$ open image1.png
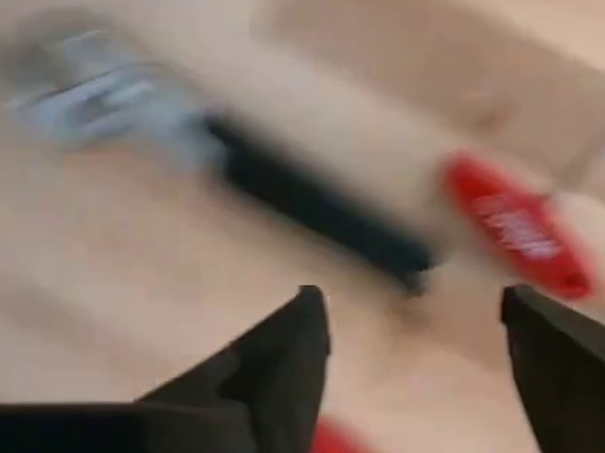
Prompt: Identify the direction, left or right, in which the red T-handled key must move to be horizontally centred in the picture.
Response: left

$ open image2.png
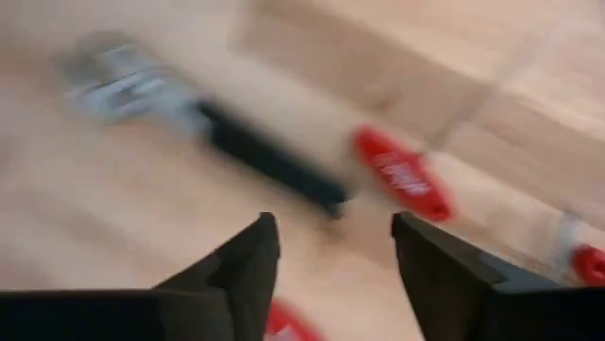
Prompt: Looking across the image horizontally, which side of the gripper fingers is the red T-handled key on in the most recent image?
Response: right

